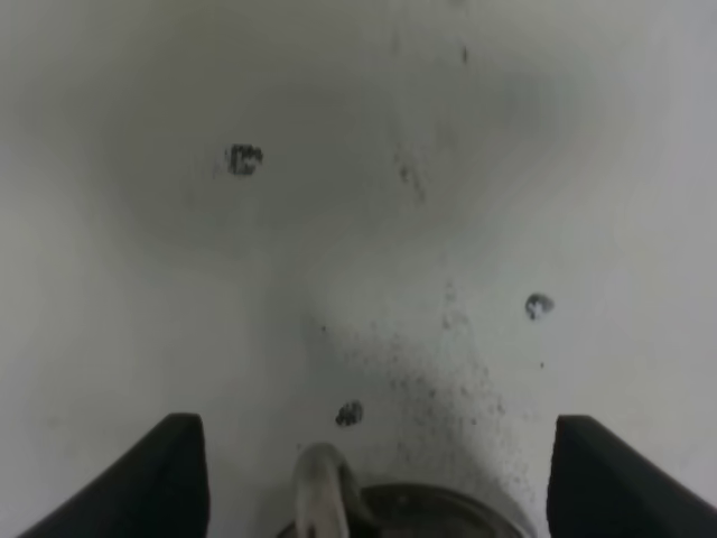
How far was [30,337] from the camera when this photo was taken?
0.191 m

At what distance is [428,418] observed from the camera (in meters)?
0.194

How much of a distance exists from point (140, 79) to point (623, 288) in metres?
0.143

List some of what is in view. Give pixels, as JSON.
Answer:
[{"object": "handle", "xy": [319, 491]}]

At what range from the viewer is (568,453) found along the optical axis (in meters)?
0.109

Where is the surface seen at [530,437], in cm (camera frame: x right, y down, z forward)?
(4.9, 4.9, 19.5)

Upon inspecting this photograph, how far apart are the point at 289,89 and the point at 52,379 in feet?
0.342

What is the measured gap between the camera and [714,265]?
0.190 meters

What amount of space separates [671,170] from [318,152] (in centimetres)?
9.6

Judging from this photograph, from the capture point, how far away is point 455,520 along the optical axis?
0.190 metres

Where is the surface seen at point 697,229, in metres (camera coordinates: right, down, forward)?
(0.093, -0.010, 0.189)

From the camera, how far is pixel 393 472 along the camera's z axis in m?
0.196

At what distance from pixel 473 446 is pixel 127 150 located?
126mm

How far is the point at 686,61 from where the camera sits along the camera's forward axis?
0.183 metres

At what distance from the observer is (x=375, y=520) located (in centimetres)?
18.7
